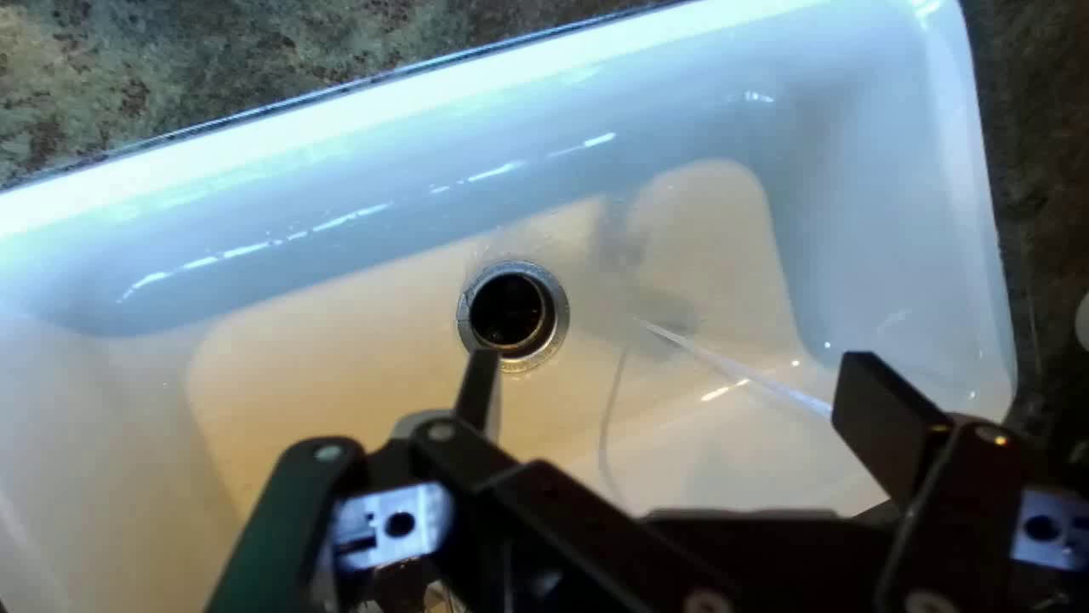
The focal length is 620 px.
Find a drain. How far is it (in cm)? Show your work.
Location: (512, 305)
Edge pixels: (469, 286), (560, 343)
Apparent span = √((560 − 469)² + (343 − 286)²) = 107 px
Actual span ≈ 10.9 cm
Depth = focal length × actual span / apparent span = 620 × 10.9 / 107 = 63.2 cm
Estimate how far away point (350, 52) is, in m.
0.652
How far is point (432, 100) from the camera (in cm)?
42.1
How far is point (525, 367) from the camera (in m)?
0.627
